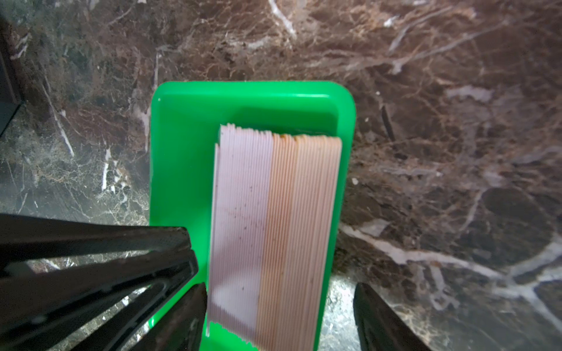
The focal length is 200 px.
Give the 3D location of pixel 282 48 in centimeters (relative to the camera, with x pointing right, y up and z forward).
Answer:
(0.2, 7.1, 11.1)

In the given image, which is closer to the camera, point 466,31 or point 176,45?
point 466,31

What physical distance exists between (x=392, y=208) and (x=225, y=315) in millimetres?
91

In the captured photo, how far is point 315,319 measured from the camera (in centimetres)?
7.2

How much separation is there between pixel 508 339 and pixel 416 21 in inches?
5.45

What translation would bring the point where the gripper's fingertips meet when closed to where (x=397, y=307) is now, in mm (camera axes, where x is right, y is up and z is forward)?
(62, -10, 7)

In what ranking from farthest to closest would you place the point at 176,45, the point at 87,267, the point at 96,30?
the point at 96,30, the point at 176,45, the point at 87,267

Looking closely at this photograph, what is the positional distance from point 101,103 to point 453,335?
28.9cm

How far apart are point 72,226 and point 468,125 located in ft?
0.560

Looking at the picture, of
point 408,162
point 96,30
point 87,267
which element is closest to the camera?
point 87,267

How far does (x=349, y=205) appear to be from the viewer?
0.347ft

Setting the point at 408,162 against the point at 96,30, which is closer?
the point at 408,162

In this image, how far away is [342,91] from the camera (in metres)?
0.064

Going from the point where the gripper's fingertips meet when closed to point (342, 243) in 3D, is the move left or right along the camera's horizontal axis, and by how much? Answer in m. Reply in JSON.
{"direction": "right", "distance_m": 0.036}

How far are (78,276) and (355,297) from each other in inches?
4.16

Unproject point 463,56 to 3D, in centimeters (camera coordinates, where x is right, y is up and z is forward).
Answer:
(7.8, 5.0, 8.3)

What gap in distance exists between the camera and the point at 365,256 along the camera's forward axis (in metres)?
0.105

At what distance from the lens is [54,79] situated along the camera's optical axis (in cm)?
20.0

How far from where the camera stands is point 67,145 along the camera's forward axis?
202 mm

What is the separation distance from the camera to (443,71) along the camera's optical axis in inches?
3.40

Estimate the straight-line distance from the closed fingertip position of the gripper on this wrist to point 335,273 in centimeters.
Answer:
3.7

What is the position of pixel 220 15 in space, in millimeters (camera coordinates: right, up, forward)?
(-37, 99, 124)

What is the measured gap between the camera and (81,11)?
0.570ft

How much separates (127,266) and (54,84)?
0.811 ft

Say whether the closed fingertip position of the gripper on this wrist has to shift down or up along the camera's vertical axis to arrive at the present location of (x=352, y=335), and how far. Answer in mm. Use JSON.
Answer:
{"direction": "down", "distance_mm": 30}

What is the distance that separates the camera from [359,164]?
0.335ft
